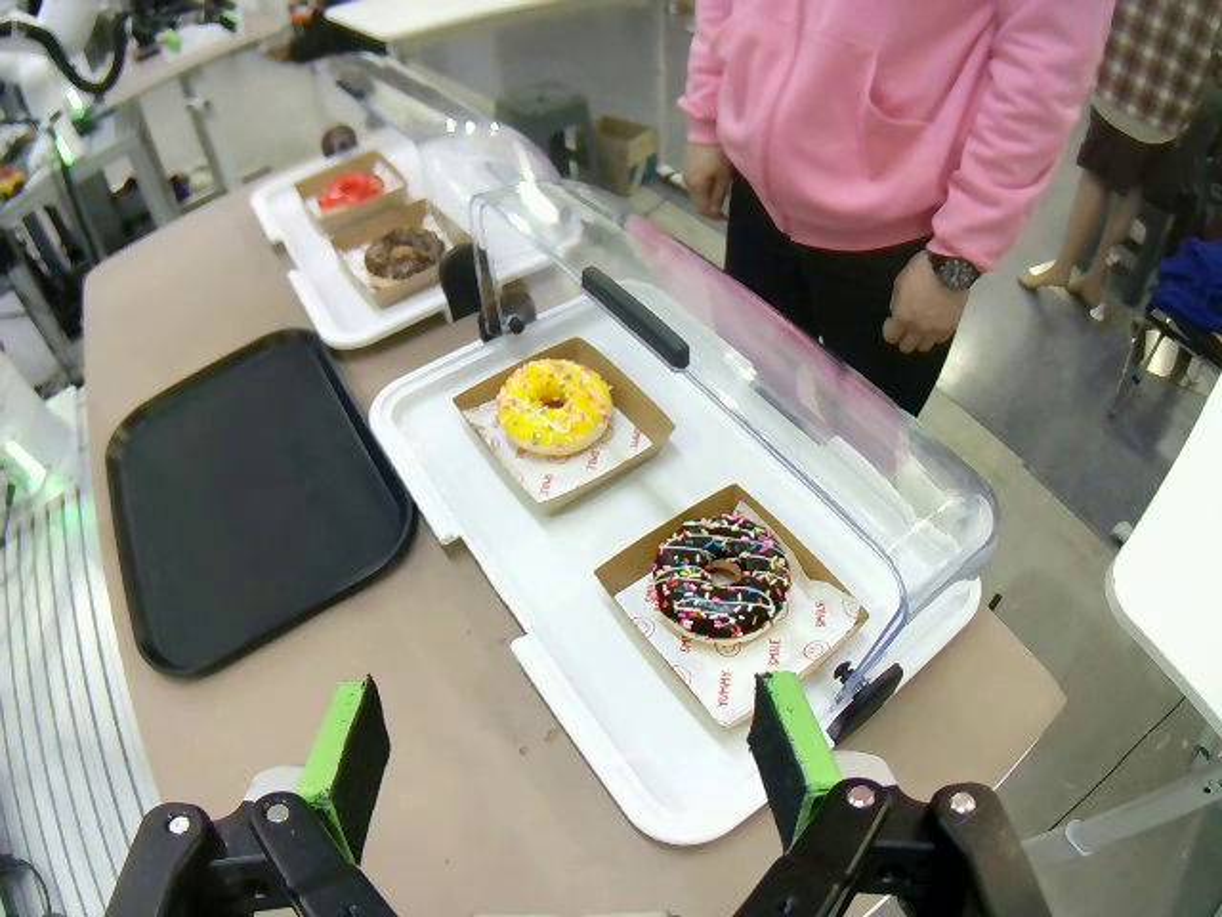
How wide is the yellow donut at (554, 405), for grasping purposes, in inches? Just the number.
3.5
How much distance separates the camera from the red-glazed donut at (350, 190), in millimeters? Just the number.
815
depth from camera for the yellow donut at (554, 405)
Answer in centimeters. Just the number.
55.6
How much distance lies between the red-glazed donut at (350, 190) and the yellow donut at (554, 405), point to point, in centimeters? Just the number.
50.7
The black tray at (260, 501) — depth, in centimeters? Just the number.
54.6
